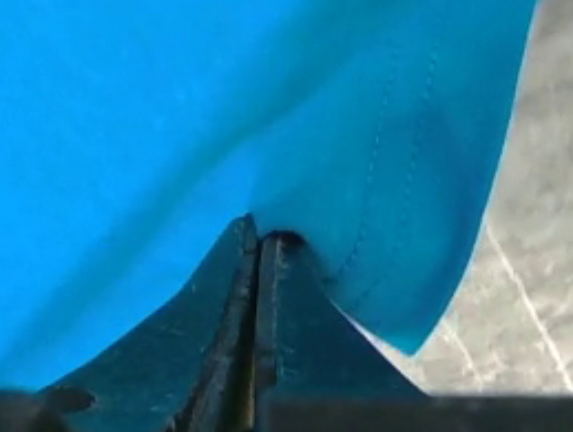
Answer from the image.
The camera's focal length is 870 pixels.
**which is deeper the surface at [131, 388] or the surface at [297, 158]**
The surface at [297, 158].

**What distance separates the surface at [222, 74] from the camera? A rough figure will do.**
21 cm.

**Any idea how far the surface at [87, 235] is from the surface at [295, 32]? A rough figure will do.**
9 cm.

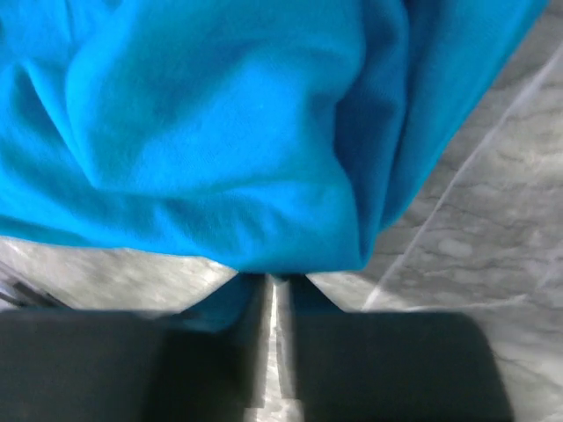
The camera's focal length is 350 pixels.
**which is deeper the surface at [521, 183] or the surface at [287, 17]**
The surface at [521, 183].

**What distance separates the surface at [266, 203] from the camera? A rough figure will do.**
10 cm.

**Any idea how far the surface at [184, 120] is from the surface at [22, 51]? A rough figure will do.**
17 cm.

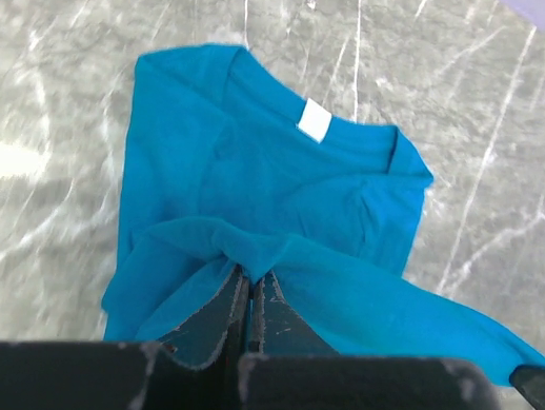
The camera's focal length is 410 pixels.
**which is deeper the surface at [278, 254] or the surface at [2, 18]**
The surface at [2, 18].

**What distance separates the surface at [363, 92] from the camera? A rough figure will do.**
34 cm.

**Any idea how far the surface at [529, 285] is from the surface at [2, 18]? A rough figure will do.**
55 cm.

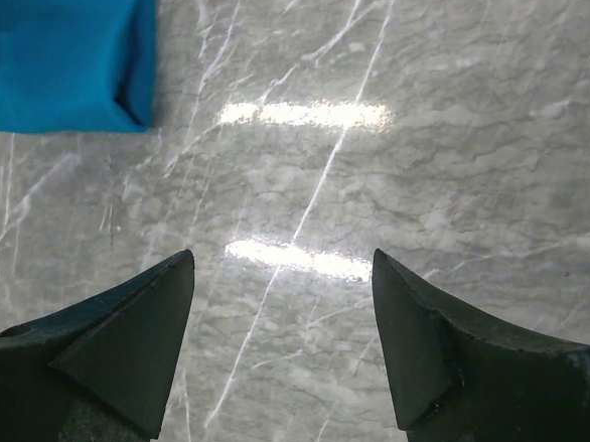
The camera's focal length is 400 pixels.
**which is deeper the surface at [434, 321] or the surface at [333, 23]**
The surface at [333, 23].

**What distance separates the surface at [437, 5] from the camera? A rough figure will do.**
20 cm.

**Any idea how far the surface at [251, 395] is from the surface at [434, 321]? A rough figure will do.**
24 cm.

